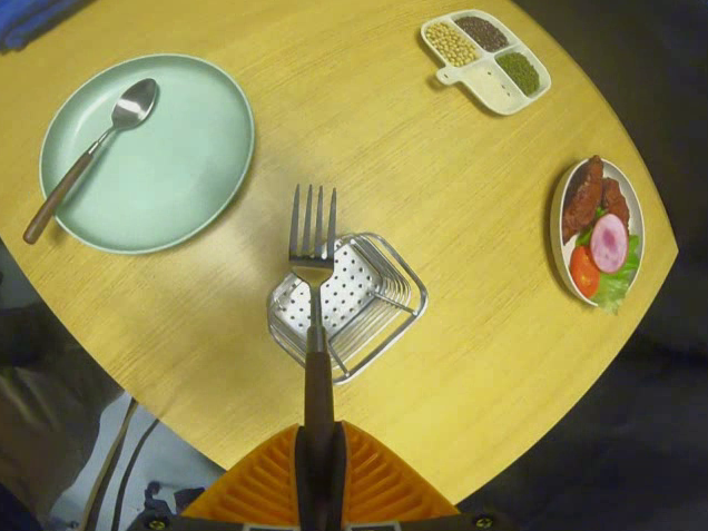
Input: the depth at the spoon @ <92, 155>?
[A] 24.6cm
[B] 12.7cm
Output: [A] 24.6cm
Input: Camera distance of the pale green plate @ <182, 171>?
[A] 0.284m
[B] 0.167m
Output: [A] 0.284m
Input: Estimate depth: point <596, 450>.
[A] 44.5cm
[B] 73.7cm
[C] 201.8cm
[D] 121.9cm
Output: [A] 44.5cm
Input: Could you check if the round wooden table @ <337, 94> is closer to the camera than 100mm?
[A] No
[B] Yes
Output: [A] No
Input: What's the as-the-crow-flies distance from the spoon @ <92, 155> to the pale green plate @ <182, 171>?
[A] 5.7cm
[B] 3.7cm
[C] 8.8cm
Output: [C] 8.8cm
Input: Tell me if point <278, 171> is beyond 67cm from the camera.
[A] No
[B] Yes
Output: [A] No
